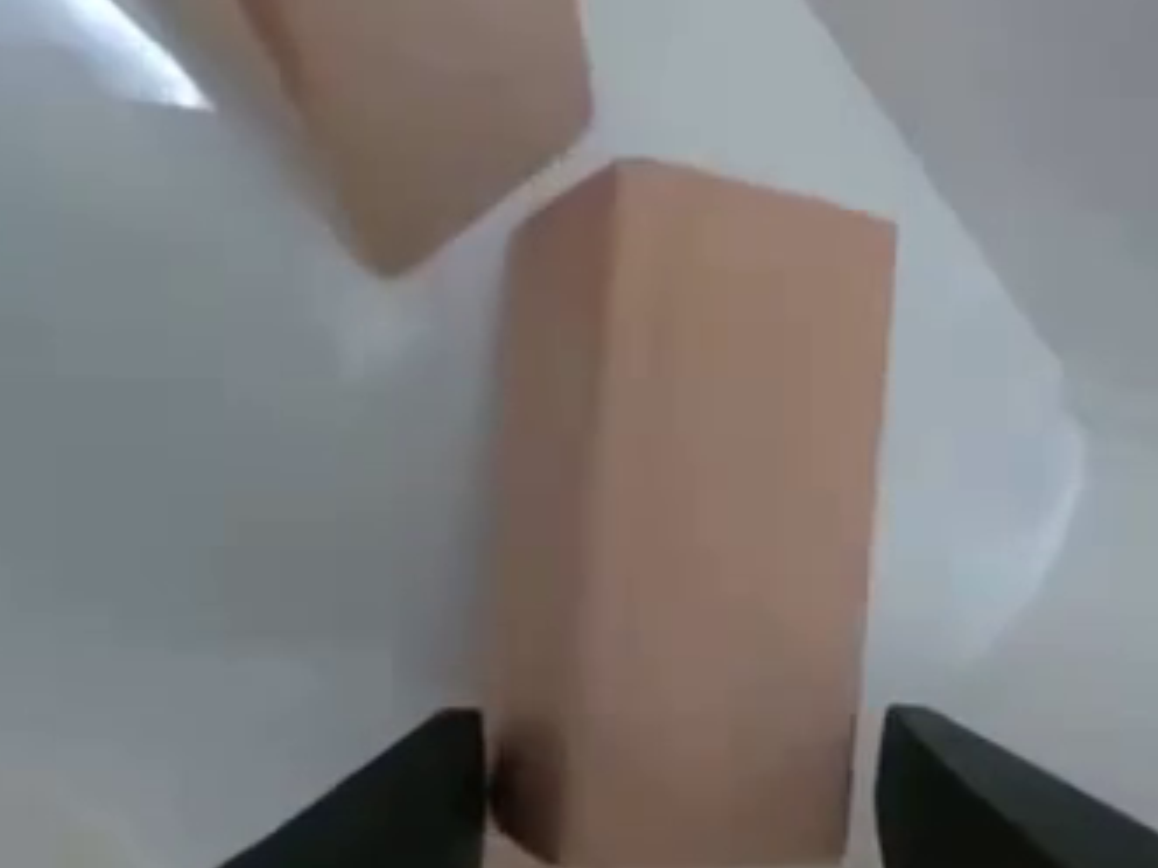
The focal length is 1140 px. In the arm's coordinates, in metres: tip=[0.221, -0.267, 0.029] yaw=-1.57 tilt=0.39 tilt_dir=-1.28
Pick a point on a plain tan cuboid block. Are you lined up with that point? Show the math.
Plain tan cuboid block: pixel (690, 505)
Spot straight below the gripper: (684, 763)
Gap right in the picture ≈ -0.003 m
Gap up in the picture ≈ 0.027 m
Picture right, in the arm's axes = (cos(yaw), sin(yaw)) = (cos(-1.57), sin(-1.57)) = (0.001, -1.000)
Picture up, in the arm's axes = (-sin(yaw), cos(yaw)) = (1.000, 0.001)
Move = gap right · picture right + gap up · picture up = -0.003 · (0.001, -1.000) + 0.027 · (1.000, 0.001) = (0.027, 0.003) m
New position = tip + move = (0.221, -0.267) + (0.027, 0.003) = (0.248, -0.264) m
Distance to move = √(0.027² + 0.003²) = 0.027 m
Lined up (within 0.02 m)? 0.027 ≥ 0.02, so no
